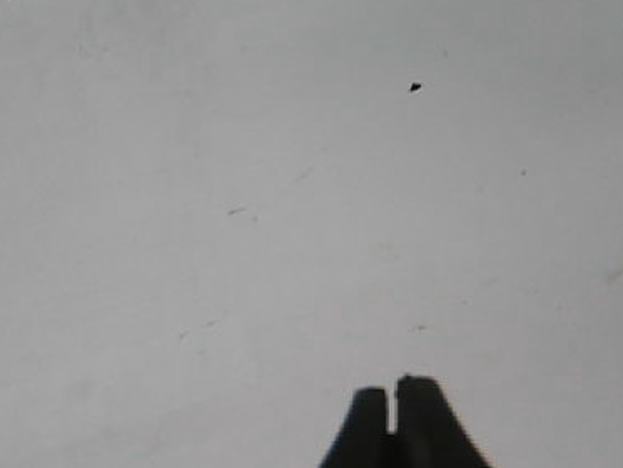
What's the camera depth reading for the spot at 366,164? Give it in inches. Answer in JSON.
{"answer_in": 14.7}

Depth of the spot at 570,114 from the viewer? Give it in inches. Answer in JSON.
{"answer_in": 14.5}

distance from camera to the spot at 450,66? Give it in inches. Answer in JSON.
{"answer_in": 15.4}

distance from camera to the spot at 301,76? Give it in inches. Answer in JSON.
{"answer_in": 15.8}

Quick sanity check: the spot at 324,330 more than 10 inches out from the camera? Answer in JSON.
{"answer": true}

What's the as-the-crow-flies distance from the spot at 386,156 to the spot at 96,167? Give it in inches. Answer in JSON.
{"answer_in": 5.3}

